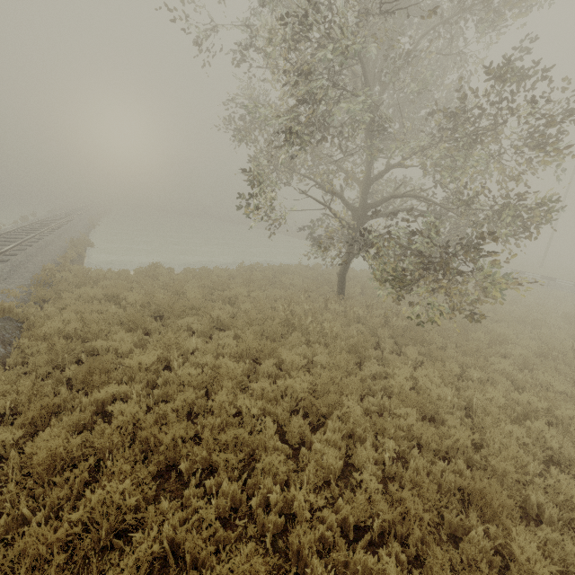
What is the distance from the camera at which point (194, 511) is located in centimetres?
363

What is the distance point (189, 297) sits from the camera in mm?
10523

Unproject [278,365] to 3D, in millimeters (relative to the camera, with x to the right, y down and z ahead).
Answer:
(-244, 2012, 7441)

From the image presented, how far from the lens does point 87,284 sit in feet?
37.8

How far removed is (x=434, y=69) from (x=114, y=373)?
15.5 meters

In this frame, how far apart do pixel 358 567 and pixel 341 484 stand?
1302 millimetres

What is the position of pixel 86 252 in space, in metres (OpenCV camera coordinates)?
(-13.40, -2.37, 19.19)

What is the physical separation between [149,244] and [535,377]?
94.8 ft

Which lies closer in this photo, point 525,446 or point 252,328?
point 525,446

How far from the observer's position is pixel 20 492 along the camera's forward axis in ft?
11.6

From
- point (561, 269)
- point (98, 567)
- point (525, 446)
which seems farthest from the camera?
point (561, 269)

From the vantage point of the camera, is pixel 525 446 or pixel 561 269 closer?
pixel 525 446

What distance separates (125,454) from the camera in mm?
4035

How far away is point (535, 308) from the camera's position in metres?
14.7

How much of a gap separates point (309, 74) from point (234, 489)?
7857 mm

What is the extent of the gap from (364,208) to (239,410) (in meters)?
9.12

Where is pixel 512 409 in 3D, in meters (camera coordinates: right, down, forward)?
(5.00, 2.71, 6.39)

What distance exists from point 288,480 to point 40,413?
4.12m

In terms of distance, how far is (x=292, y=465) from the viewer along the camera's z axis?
453 centimetres

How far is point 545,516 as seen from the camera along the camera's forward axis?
4105 mm

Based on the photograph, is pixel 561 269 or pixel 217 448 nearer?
pixel 217 448

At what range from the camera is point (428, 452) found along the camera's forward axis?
4973 mm

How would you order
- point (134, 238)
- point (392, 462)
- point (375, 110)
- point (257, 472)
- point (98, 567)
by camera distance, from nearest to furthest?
point (98, 567) → point (257, 472) → point (392, 462) → point (375, 110) → point (134, 238)
